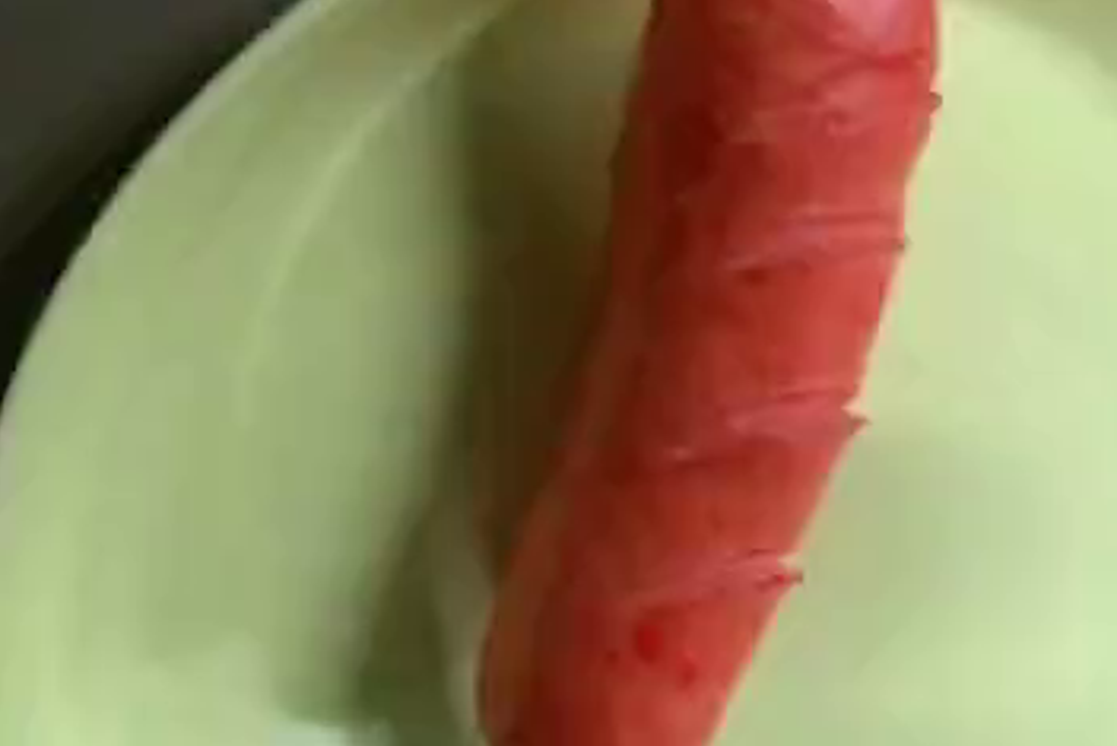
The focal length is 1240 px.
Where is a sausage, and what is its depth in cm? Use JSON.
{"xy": [782, 90], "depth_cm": 9.5}
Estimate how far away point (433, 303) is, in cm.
12.8
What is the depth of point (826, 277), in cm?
10.2
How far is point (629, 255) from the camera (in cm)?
10.7
